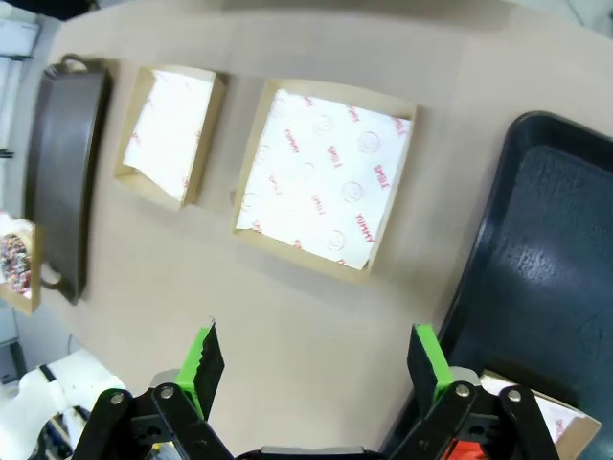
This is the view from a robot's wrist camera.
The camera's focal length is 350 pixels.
Work out how far the spot at pixel 184,110 is from the camera's viewpoint.

344 mm

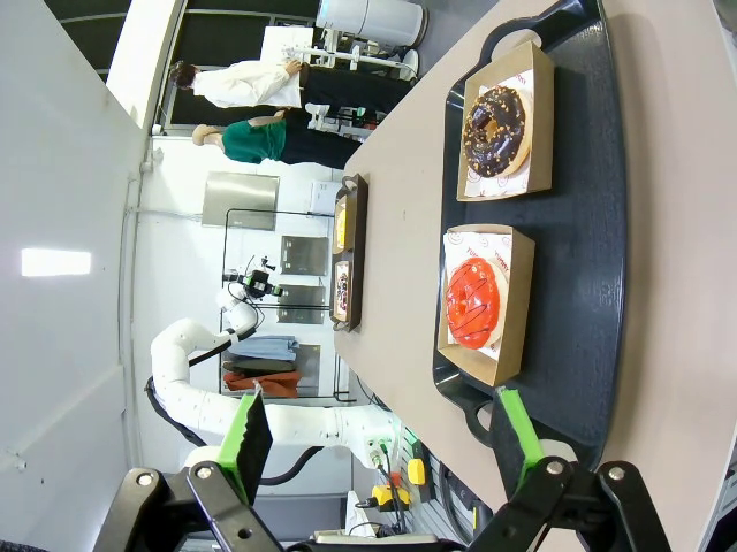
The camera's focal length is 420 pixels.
Work out how far the spot at pixel 99,251 is from the camera's viewpoint.

3192 mm

